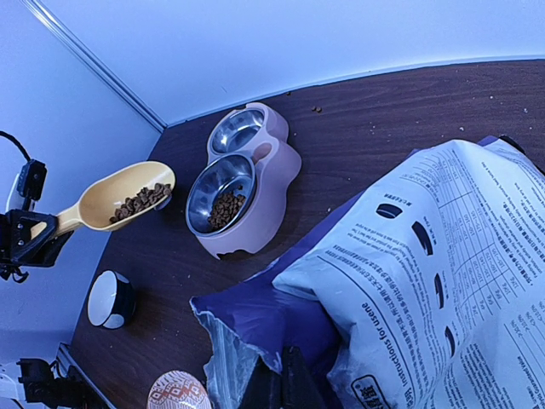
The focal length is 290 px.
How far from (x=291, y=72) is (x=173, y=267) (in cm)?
45.8

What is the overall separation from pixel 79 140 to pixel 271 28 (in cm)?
57.2

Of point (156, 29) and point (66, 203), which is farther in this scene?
point (66, 203)

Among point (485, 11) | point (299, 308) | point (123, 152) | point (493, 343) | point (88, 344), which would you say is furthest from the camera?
point (123, 152)

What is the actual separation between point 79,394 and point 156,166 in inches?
20.33

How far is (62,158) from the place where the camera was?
0.604 metres

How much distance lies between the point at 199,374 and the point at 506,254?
388mm

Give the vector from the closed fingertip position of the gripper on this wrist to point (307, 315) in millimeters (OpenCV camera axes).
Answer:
(10, -12, 10)

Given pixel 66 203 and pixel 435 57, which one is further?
pixel 66 203

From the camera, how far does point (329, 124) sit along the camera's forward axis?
1.557 feet

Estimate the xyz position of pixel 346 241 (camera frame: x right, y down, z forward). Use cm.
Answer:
(3.4, 1.9, 14.0)

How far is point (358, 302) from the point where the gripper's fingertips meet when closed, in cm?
3.8

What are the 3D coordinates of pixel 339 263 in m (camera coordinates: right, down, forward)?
(0.028, 0.027, 0.124)

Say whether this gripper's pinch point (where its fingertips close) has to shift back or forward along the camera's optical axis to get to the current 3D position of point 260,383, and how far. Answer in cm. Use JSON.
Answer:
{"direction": "back", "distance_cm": 2.5}

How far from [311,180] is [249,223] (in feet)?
0.382

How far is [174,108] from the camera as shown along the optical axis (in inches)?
30.74

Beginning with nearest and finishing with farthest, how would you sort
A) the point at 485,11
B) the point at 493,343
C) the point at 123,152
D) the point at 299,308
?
the point at 299,308 → the point at 493,343 → the point at 485,11 → the point at 123,152

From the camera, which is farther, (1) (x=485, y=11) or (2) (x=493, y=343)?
(1) (x=485, y=11)

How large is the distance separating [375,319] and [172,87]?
0.767 metres

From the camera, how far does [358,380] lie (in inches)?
3.77

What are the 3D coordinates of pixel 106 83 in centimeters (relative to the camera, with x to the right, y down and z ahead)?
(-50.5, -35.1, 70.3)

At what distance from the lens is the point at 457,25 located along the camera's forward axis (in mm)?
363

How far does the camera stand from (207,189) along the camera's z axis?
0.470m

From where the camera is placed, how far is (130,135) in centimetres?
78.8

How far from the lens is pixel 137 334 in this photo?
443mm

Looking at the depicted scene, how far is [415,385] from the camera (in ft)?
0.358

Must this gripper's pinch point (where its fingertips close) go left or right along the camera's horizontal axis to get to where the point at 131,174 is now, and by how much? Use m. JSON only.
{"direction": "left", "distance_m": 0.163}
